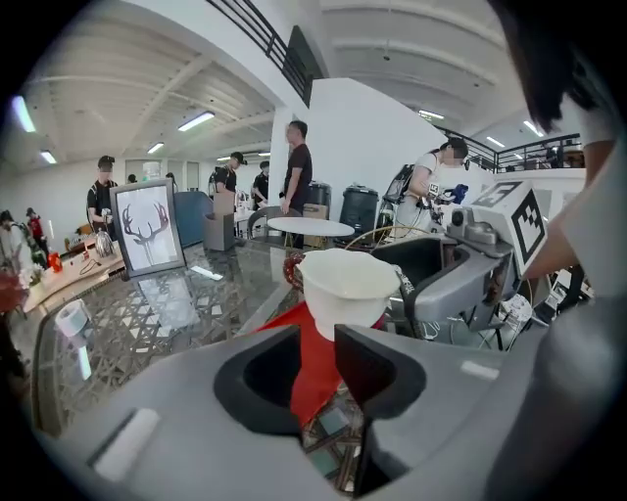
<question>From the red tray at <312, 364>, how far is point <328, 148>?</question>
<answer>Best guess: 3.26 m.</answer>
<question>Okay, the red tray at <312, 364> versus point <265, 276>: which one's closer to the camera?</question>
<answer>The red tray at <312, 364>.</answer>
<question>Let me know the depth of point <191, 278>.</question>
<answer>It's 0.25 m away.</answer>
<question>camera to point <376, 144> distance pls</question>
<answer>Point <376, 144> sits about 2.30 m away.</answer>
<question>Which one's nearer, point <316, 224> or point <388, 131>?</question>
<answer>Point <316, 224> is nearer.</answer>
